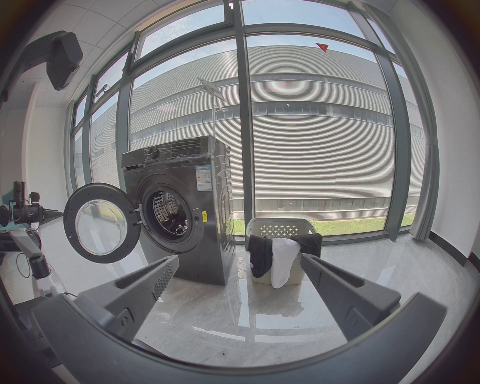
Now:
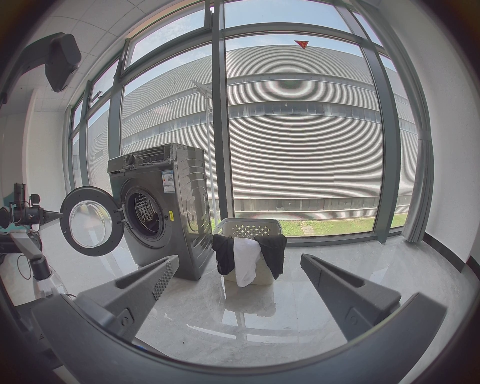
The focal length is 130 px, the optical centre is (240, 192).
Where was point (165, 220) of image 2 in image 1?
[195, 221]
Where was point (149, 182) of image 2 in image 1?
[178, 178]
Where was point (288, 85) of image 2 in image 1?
[311, 86]
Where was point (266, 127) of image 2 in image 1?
[290, 127]
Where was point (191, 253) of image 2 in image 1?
[221, 257]
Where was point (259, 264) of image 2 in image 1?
[294, 263]
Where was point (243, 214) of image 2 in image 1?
[265, 214]
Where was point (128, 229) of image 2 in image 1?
[145, 232]
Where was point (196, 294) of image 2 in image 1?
[226, 299]
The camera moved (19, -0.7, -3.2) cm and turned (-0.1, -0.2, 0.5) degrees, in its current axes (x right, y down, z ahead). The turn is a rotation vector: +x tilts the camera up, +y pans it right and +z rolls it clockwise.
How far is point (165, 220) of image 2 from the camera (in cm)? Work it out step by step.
Match in image 1: (195, 221)
Lens distortion: too large to triangulate
Estimated depth ≈ 63.0 cm
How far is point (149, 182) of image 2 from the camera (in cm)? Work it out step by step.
Match in image 1: (178, 178)
Lens distortion: too large to triangulate
Estimated depth ≈ 58.9 cm
